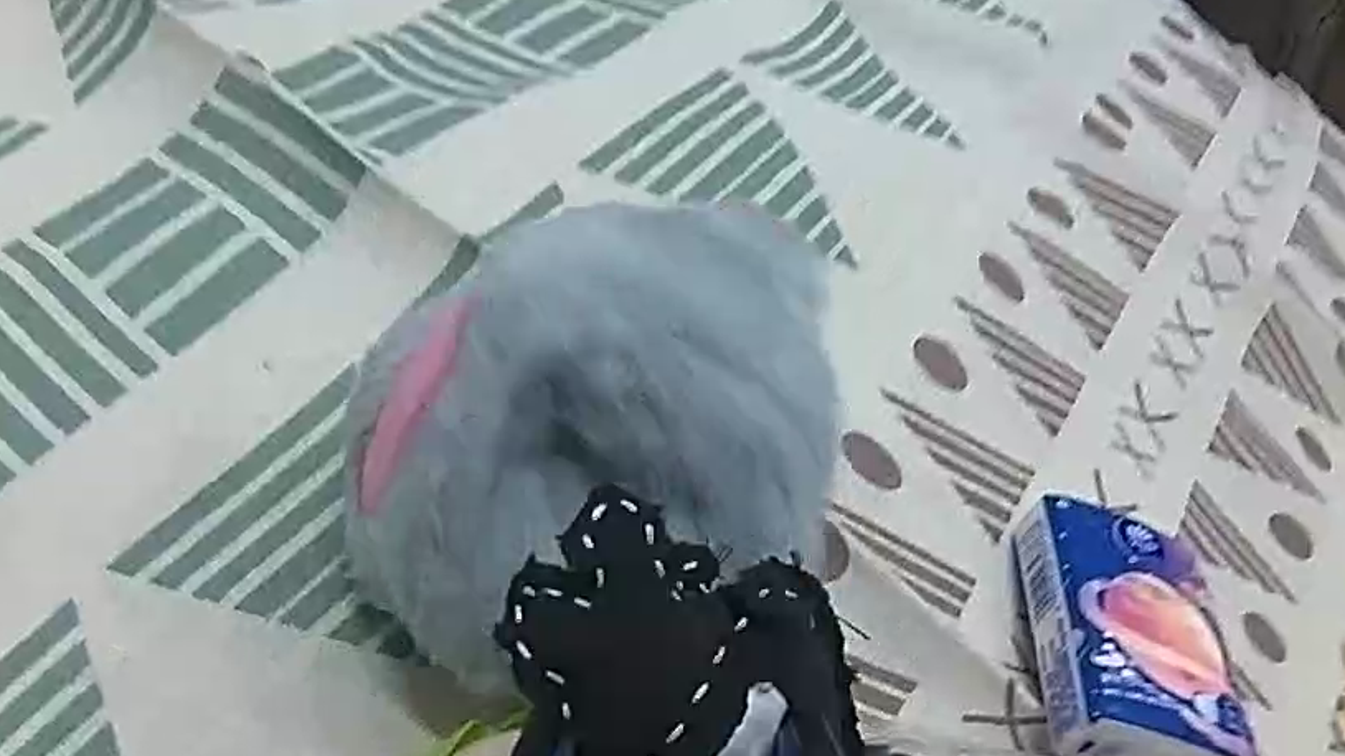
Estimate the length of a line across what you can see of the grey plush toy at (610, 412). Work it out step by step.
True span ≈ 8.7 cm
Edges: (347, 535), (820, 315)
Span in pixels = √((820 − 347)² + (535 − 315)²) = 522 px
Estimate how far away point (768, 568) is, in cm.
15.1
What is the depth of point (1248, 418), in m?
0.360
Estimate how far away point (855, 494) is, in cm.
28.3
